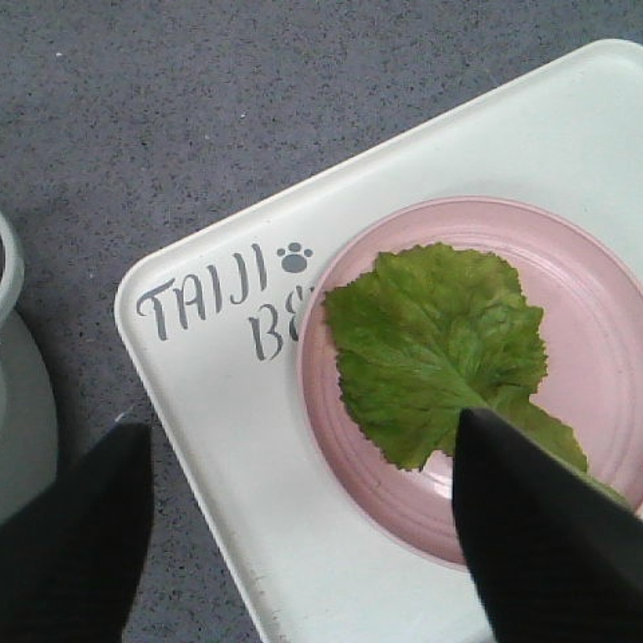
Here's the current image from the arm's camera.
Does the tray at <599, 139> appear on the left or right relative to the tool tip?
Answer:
right
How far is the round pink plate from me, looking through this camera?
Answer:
373 mm
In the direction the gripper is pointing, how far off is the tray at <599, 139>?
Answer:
320 mm
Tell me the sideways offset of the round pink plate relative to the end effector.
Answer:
right: 178 mm
